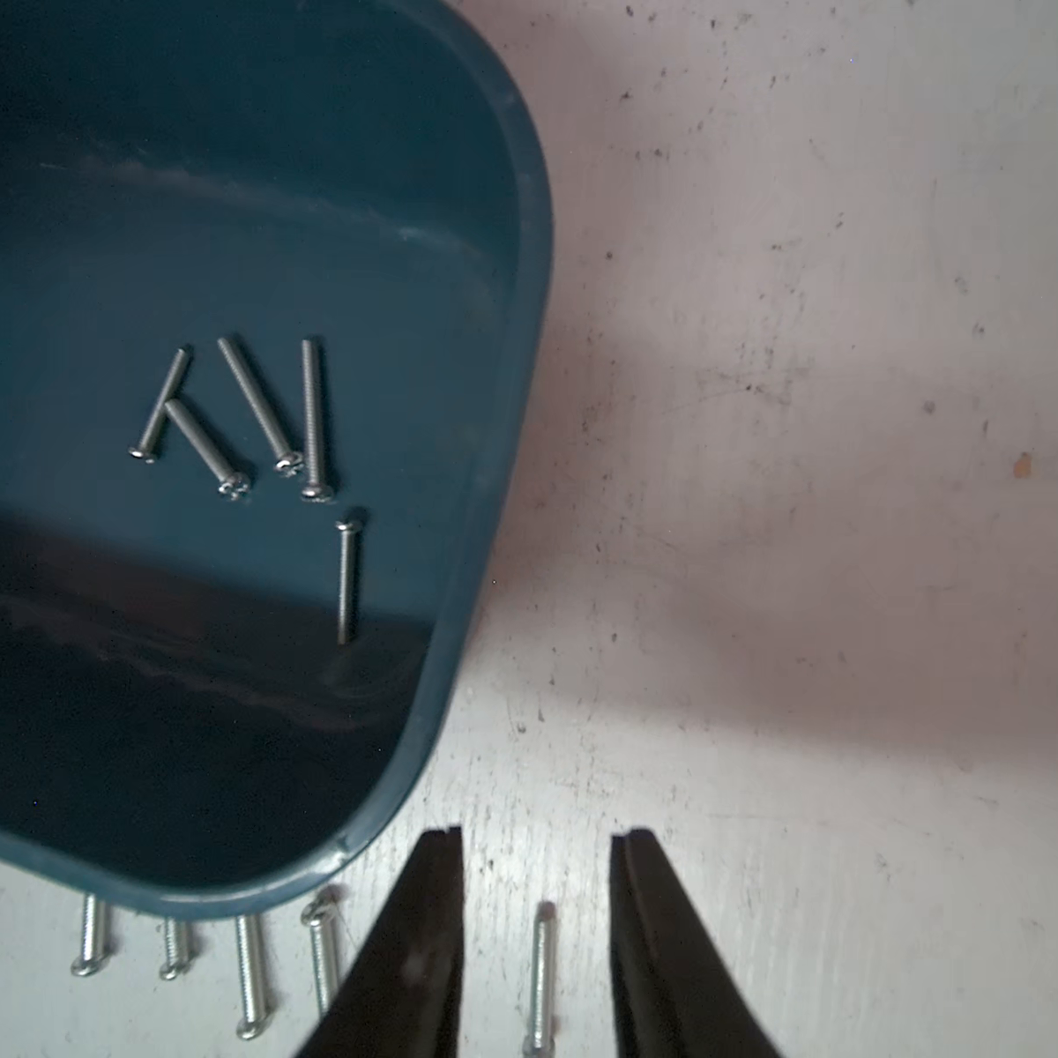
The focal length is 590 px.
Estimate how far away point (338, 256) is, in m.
0.17
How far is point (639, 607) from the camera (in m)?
0.16
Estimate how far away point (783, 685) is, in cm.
15.8
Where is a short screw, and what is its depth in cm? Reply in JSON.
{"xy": [145, 453], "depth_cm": 17.6}
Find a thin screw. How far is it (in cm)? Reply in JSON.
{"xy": [233, 482], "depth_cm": 17.1}
